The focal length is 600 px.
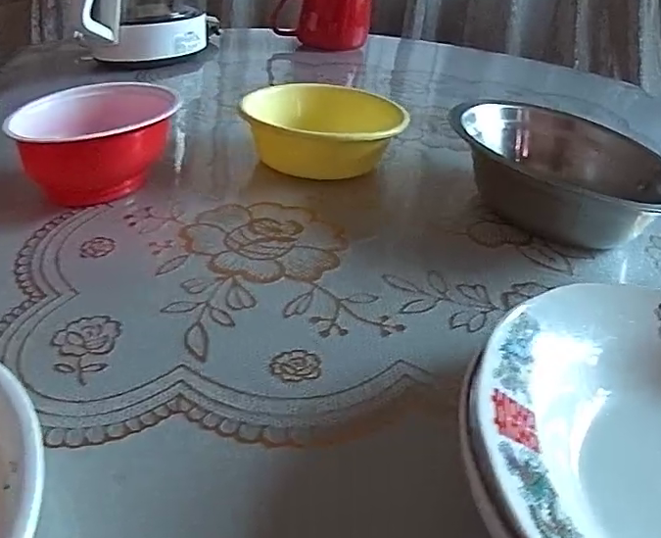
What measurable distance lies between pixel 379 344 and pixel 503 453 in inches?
4.21

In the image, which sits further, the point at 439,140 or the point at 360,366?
the point at 439,140

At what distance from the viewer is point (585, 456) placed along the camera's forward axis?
210mm

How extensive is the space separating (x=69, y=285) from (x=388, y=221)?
18.6 centimetres

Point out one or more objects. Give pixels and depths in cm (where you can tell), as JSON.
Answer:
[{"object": "red mug", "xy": [334, 14], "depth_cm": 70.8}, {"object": "yellow bowl", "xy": [324, 131]}, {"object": "round table", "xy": [334, 509], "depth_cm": 19.0}, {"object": "steel bowl", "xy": [569, 175]}, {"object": "red bowl", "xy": [94, 141], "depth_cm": 31.6}]

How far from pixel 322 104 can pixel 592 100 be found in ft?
1.499

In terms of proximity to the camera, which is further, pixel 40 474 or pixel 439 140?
pixel 439 140

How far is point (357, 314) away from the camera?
283 millimetres

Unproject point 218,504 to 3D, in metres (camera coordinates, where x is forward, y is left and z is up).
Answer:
(0.189, 0.039, -0.077)

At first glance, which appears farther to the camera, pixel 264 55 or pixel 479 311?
pixel 264 55

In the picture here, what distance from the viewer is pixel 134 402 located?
224 millimetres

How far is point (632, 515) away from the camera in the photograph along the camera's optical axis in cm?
18.7

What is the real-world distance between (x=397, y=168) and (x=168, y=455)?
290mm

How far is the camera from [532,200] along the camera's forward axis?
34.5cm

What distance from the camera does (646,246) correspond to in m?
0.389

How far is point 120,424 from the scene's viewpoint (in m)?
0.214

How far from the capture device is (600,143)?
1.388ft

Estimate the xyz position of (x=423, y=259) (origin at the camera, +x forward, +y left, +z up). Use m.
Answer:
(0.331, -0.051, 0.006)
